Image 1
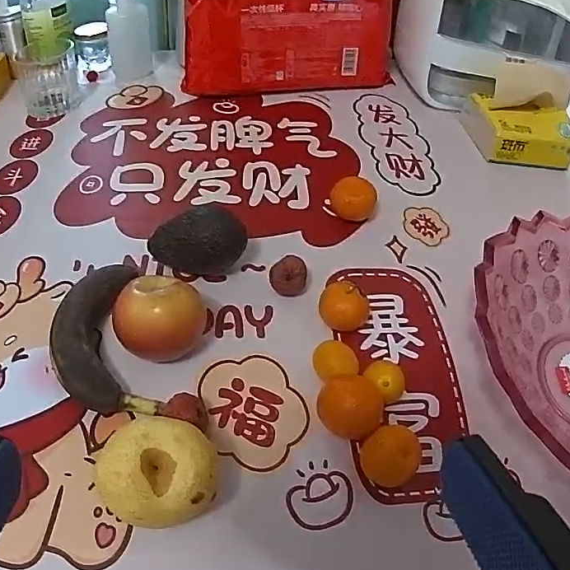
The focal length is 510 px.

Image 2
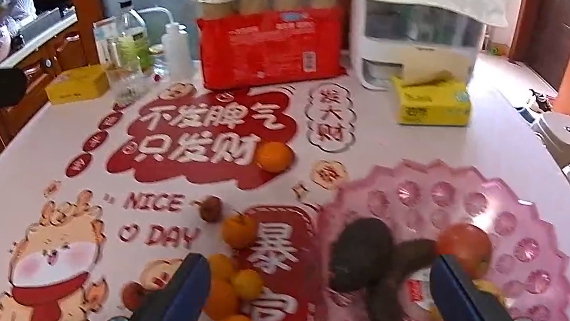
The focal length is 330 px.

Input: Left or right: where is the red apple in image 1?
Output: Left
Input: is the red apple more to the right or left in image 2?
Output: Right
